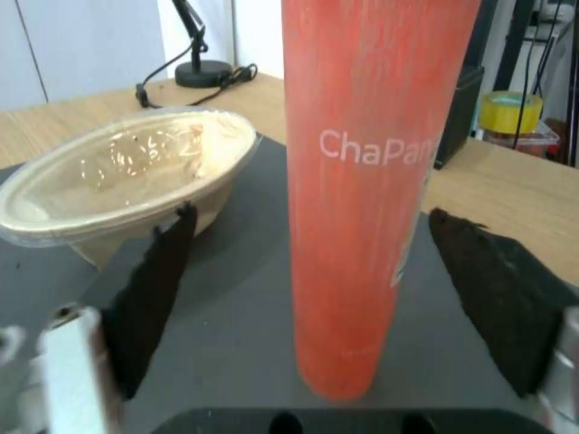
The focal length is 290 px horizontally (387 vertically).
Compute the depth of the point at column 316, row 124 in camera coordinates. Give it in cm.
11.4

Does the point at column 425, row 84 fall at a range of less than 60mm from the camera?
no

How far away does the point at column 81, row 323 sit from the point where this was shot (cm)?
7.4

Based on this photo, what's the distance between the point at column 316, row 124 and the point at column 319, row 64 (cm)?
1.7

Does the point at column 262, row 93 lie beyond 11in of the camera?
yes

